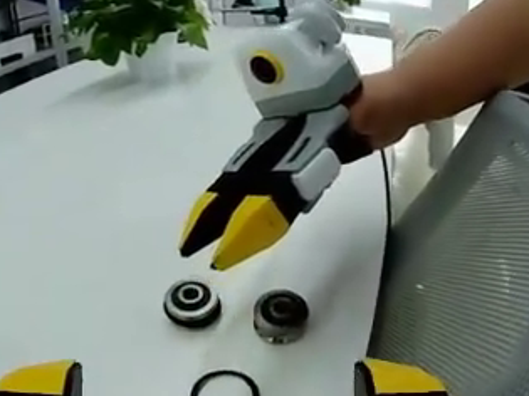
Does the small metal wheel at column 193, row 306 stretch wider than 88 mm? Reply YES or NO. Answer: NO.
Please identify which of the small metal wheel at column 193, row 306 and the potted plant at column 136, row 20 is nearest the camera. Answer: small metal wheel
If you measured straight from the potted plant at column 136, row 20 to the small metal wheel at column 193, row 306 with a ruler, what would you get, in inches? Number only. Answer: 29.5
